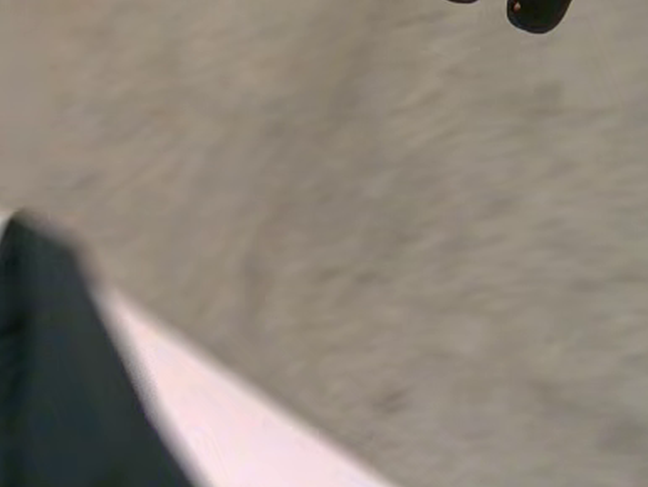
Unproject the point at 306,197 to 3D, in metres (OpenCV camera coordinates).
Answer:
(-0.019, -0.049, 0.693)

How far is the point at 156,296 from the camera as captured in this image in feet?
2.480

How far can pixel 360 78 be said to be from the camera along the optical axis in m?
0.666

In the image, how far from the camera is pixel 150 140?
0.746 m

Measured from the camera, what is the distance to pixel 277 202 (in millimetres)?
703

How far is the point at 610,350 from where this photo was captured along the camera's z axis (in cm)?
61.7

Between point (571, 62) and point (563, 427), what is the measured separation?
0.329 metres

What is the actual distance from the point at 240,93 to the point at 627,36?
1.230ft

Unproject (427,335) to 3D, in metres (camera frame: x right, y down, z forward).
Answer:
(0.098, 0.087, 0.666)

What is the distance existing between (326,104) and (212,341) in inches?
11.30

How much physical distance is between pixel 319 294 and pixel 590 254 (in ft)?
0.846

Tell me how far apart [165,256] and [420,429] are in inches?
12.93

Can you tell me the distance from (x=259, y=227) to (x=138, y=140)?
18.3 centimetres

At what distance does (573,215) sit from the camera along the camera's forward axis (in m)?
0.616

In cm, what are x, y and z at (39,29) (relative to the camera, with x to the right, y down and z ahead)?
(-36.0, -27.0, 78.6)

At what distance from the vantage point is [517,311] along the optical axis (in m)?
0.638

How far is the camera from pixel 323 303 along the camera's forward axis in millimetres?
696

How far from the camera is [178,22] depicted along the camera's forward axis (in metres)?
0.725
